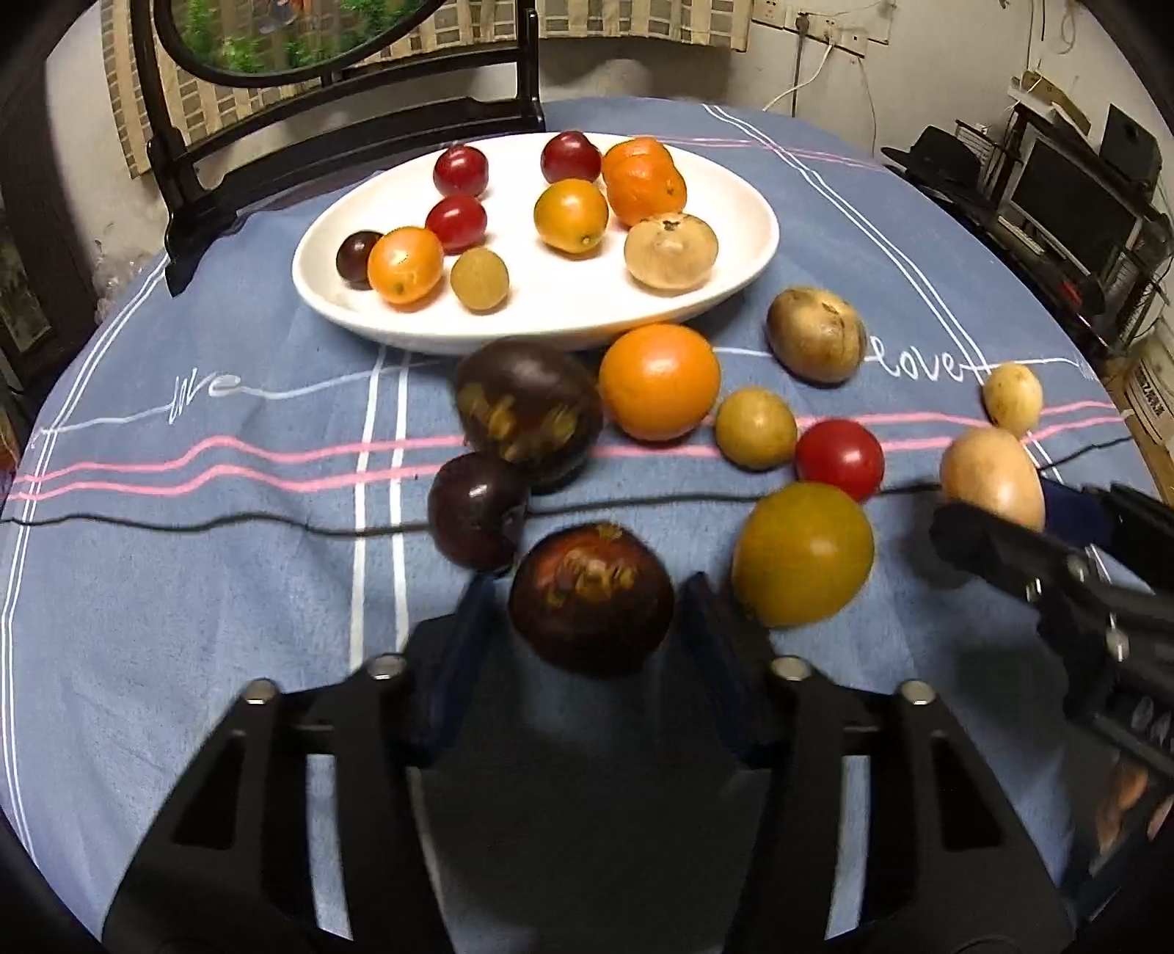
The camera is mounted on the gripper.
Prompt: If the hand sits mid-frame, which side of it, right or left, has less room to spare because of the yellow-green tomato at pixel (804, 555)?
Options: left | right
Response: right

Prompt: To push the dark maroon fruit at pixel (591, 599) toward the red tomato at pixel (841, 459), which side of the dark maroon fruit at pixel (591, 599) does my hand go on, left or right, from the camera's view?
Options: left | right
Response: left

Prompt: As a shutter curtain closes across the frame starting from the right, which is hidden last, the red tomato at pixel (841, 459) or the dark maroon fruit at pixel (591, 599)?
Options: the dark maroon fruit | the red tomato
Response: the dark maroon fruit

